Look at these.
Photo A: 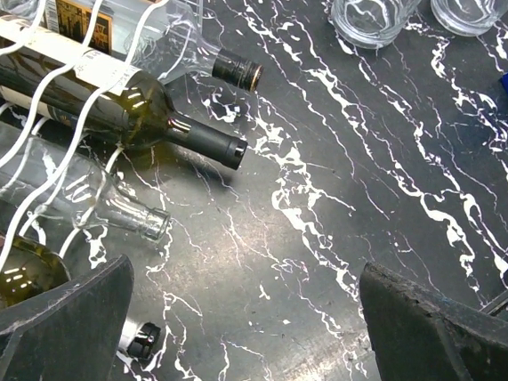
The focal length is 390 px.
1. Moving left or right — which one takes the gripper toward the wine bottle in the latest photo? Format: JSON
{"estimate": "left"}
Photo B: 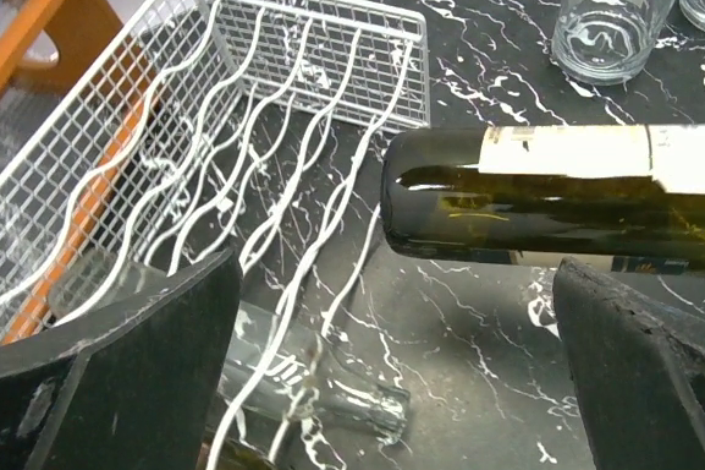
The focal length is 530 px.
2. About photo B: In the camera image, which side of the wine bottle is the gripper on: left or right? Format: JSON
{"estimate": "left"}
